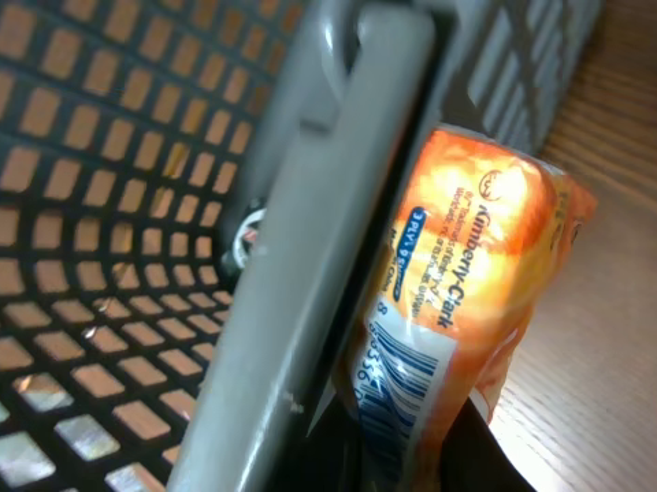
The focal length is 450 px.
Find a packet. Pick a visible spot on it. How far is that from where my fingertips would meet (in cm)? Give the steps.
Where the fingertips would meet: at (386, 403), depth ≈ 9.5 cm
Packet: at (494, 209), depth ≈ 6.6 cm
Forward = object depth − fingertip depth = 6.6 − 9.5 = -2.9 cm
Right of the fingertips ≈ 1.6 cm
Down from the fingertips ≈ -3.9 cm
Distance = √(forward² + right² + down²) = √((-2.9)² + 1.6² + (-3.9)²) = 5.1 cm
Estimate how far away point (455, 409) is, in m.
0.07
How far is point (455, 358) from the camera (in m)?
0.07
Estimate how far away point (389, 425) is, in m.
0.07
